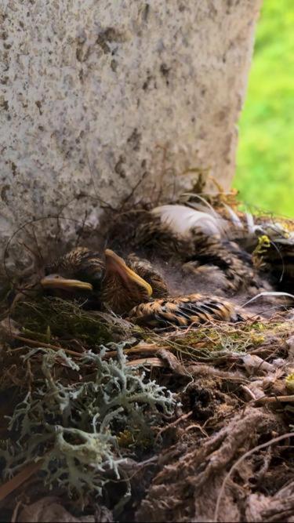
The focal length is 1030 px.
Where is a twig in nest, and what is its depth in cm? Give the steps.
Location: (44, 346)
Opposite edges: (12, 336), (82, 354)
Apparent size = √((82 − 12)² + (354 − 336)²) = 72 px
Real size ≈ 3.0 cm
Distance = focal length × real size ÷ apparent size = 1030 × 3.0 ÷ 72 = 42.9 cm
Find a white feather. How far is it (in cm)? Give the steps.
Location: (190, 219)
Opposite edges: (151, 211), (226, 227)
Apparent size = √((226 − 151)² + (227 − 211)²) = 77 px
Real size ≈ 3.9 cm
Distance = focal length × real size ÷ apparent size = 1030 × 3.9 ÷ 77 = 52.2 cm
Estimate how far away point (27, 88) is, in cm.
44.3
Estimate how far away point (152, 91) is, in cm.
51.5
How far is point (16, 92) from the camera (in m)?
0.439
